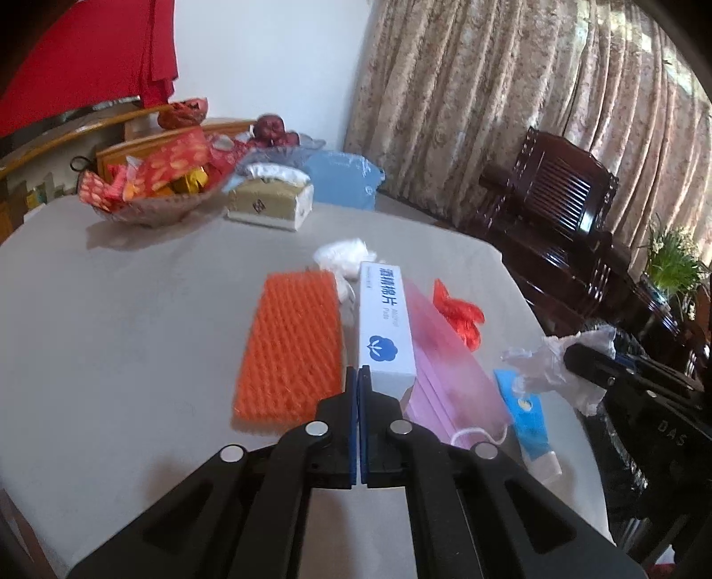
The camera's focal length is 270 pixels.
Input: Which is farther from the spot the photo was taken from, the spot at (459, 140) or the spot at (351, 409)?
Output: the spot at (459, 140)
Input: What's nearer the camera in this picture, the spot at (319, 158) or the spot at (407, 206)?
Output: the spot at (319, 158)
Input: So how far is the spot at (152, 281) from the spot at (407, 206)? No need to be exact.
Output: about 205 centimetres
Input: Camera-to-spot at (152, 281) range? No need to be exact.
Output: about 25 centimetres
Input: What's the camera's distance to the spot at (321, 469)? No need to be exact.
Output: about 7 centimetres
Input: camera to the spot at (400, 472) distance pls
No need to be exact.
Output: about 6 centimetres
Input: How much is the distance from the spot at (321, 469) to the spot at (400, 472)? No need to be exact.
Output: about 2 centimetres
